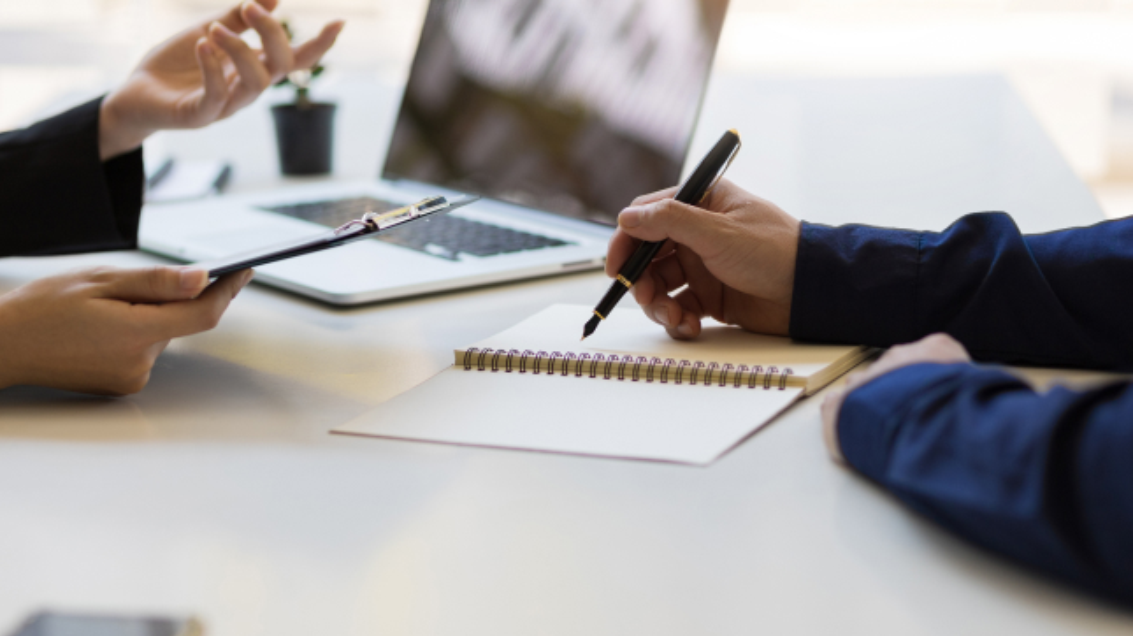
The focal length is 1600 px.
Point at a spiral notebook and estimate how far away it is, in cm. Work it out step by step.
Location: (612, 389)
Edge pixels: (332, 431), (870, 352)
Apparent size = sqrt((870 - 332)^2 + (431 - 352)^2) = 544 px
True size: about 27.7 cm
Depth = focal length * true size / apparent size = 1600 * 27.7 / 544 = 81.5 cm
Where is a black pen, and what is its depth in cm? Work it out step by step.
Location: (652, 248)
Edge pixels: (580, 338), (736, 130)
Apparent size = sqrt((736 - 580)^2 + (338 - 130)^2) = 260 px
True size: about 14.5 cm
Depth = focal length * true size / apparent size = 1600 * 14.5 / 260 = 89.2 cm
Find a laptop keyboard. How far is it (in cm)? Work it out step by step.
Location: (424, 232)
Edge pixels: (266, 208), (568, 243)
Apparent size = sqrt((568 - 266)^2 + (243 - 208)^2) = 304 px
True size: about 21.7 cm
Depth = focal length * true size / apparent size = 1600 * 21.7 / 304 = 114.2 cm
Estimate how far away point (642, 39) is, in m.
1.126
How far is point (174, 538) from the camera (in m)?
0.670
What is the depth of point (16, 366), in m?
0.819
